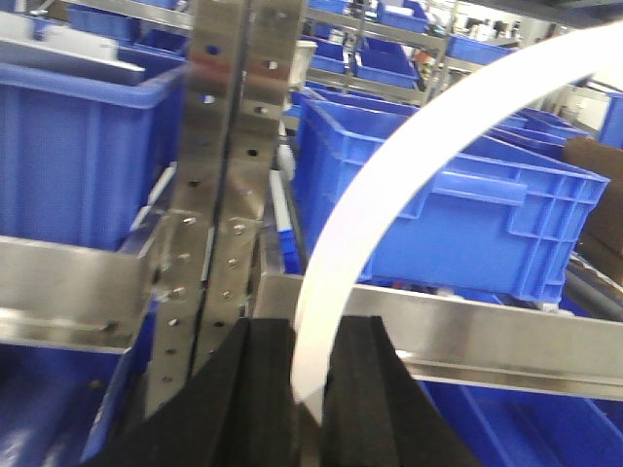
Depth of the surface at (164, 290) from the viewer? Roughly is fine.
Approx. 54 centimeters.
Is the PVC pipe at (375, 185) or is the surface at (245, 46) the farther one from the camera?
The surface at (245, 46).
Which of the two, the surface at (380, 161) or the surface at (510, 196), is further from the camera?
The surface at (510, 196).
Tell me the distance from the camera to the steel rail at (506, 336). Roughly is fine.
Approx. 52 centimeters.
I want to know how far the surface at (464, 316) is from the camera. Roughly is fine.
Approx. 50 centimeters.
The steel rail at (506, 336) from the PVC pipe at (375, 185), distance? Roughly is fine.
Approx. 48 centimeters.
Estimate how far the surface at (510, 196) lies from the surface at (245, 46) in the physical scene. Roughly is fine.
Approx. 33 centimeters.
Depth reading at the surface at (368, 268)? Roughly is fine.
Approx. 56 centimeters.
